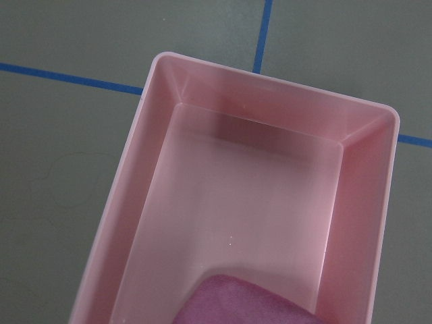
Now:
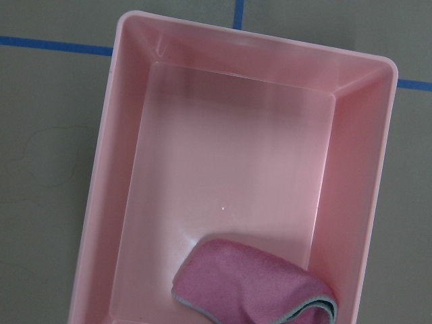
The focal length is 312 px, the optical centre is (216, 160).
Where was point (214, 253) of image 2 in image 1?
[218, 287]
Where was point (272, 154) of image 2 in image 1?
[281, 195]
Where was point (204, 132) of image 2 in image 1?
[218, 168]
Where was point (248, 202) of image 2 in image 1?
[255, 239]
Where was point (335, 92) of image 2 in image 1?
[343, 141]
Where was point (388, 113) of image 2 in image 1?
[392, 156]
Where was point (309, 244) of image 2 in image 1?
[316, 287]
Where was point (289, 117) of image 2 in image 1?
[300, 161]
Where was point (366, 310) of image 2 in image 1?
out of view
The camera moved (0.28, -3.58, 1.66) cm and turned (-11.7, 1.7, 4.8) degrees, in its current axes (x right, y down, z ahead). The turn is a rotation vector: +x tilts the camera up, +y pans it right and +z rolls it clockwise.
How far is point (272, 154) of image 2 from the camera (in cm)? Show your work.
Match in image 1: (281, 195)
Lens distortion: small
With the camera's turn undone = (281, 195) rotated by (11.7, -1.7, -4.8) degrees = (271, 126)
Disparity in y = 126 - 154 = -28 px
Pixels from centre = 126 - 160 = -34 px
Depth = (focal length × move down - pixels from centre × move ahead) / disparity = (312 × (-3.58) - (-34) × 1.66) / (-28) = (-1116.96 - (-56.44)) / (-28) = -1060.52 / (-28) = 37.9 cm
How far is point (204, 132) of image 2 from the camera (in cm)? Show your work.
Match in image 1: (218, 168)
Lens distortion: small
With the camera's turn undone = (218, 168) rotated by (11.7, -1.7, -4.8) degrees = (207, 104)
Disparity in y = 104 - 132 = -28 px
Pixels from centre = 104 - 160 = -56 px
Depth = (focal length × move down - pixels from centre × move ahead) / disparity = (312 × (-3.58) - (-56) × 1.66) / (-28) = (-1116.96 - (-92.96)) / (-28) = -1024 / (-28) = 36.6 cm
